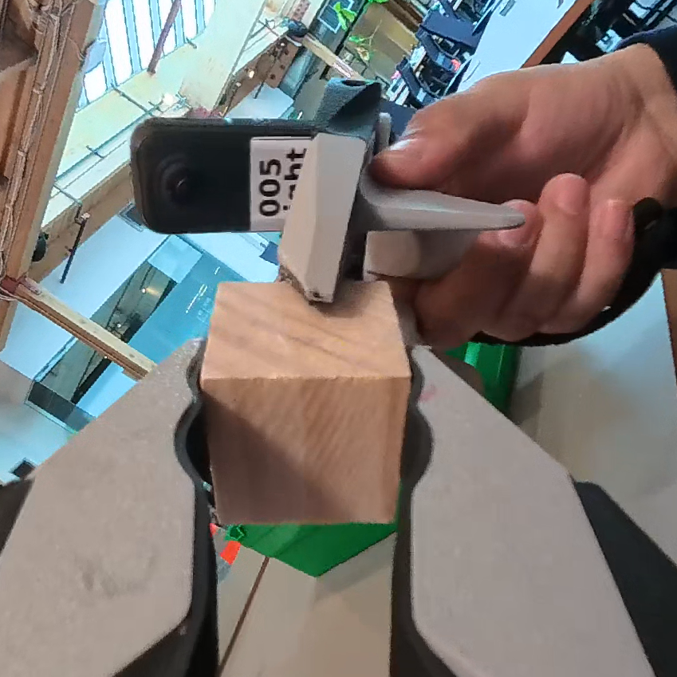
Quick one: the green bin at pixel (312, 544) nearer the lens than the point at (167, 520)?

No.

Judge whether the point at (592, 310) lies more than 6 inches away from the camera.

Yes.

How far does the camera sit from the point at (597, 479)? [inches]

It's 14.4 inches away.

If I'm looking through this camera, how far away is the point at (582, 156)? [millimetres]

241 millimetres.

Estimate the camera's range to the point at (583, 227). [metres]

Around 0.220 metres.

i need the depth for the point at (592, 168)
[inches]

Maybe 9.7 inches.

